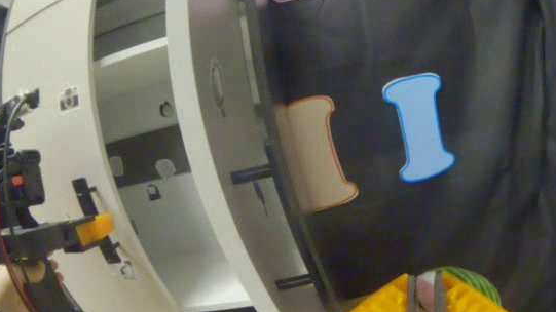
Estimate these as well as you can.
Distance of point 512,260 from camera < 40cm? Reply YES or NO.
NO
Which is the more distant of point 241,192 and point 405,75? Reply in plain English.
Point 405,75 is further.
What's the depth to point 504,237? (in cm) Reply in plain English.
I'd say 68.8cm.
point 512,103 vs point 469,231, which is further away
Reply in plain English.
It would be point 469,231.
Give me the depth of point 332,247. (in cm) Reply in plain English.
About 76.5cm from the camera.
